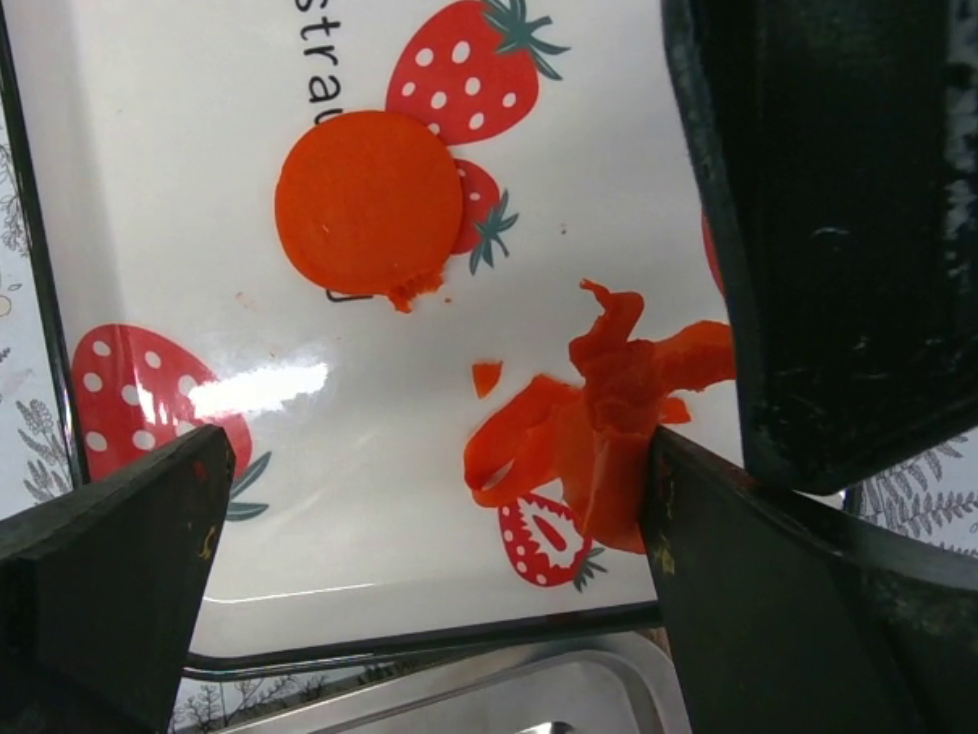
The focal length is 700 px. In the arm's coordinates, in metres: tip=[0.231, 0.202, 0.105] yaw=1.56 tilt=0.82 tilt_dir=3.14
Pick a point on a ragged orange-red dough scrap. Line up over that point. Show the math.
Ragged orange-red dough scrap: at (597, 419)
Going straight down, the gripper lands at: (434, 390)
Error right in the image: about 0.032 m
Error up in the image: about 0.007 m (measured in the arm's xy plane; from this camera angle, the point appears below the landing spot)
Image right, in the arm's axes = (cos(yaw), sin(yaw)) = (cos(1.56), sin(1.56)) = (0.011, 1.000)
Image up, in the arm's axes = (-sin(yaw), cos(yaw)) = (-1.000, 0.011)
Move = error right * image right + error up * image up = 0.032 * (0.011, 1.000) + 0.007 * (-1.000, 0.011) = (-0.007, 0.032) m
New position = tip + move = (0.231, 0.202) + (-0.007, 0.032) = (0.224, 0.234) m
Distance to move = sqrt((-0.007)^2 + 0.032^2) = 0.033 m
Already lined up (within 0.02 m)? 0.033 >= 0.02, so no
